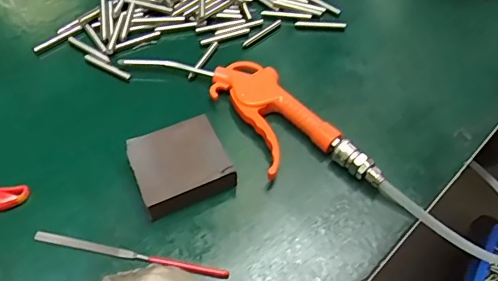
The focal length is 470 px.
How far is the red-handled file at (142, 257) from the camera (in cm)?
37.5
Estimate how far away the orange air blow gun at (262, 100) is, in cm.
45.4
